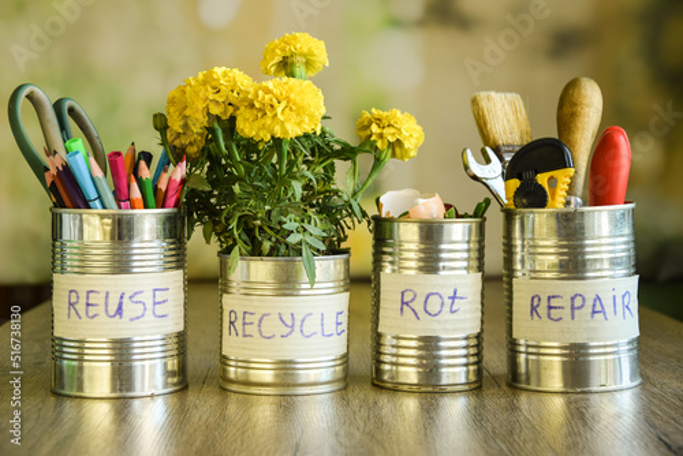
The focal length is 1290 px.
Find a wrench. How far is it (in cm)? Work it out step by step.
Position in the image: (486, 172)
Edge pixels: (466, 148), (506, 201)
Apparent size = √((506 - 466)² + (201 - 148)²) = 66 px
True size ≈ 4.0 cm
Distance = focal length × true size / apparent size = 1290 × 4.0 / 66 = 78.2 cm
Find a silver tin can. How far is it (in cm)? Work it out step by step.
Position in the image: (571, 298)
Edge pixels: (566, 209), (577, 391)
Apparent size = √((577 - 566)² + (391 - 209)²) = 182 px
True size ≈ 10.7 cm
Distance = focal length × true size / apparent size = 1290 × 10.7 / 182 = 75.8 cm
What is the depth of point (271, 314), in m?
0.750
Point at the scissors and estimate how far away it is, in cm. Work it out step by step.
Position in the image: (51, 127)
Edge pixels: (10, 98), (105, 165)
Apparent size = √((105 - 10)² + (165 - 98)²) = 116 px
True size ≈ 6.9 cm
Distance = focal length × true size / apparent size = 1290 × 6.9 / 116 = 76.7 cm
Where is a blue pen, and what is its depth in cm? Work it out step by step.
Position in the image: (84, 179)
Edge pixels: (71, 152), (97, 208)
Apparent size = √((97 - 71)² + (208 - 152)²) = 62 px
True size ≈ 3.5 cm
Distance = focal length × true size / apparent size = 1290 × 3.5 / 62 = 72.8 cm
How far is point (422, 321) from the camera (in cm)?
75.9
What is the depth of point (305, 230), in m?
0.764
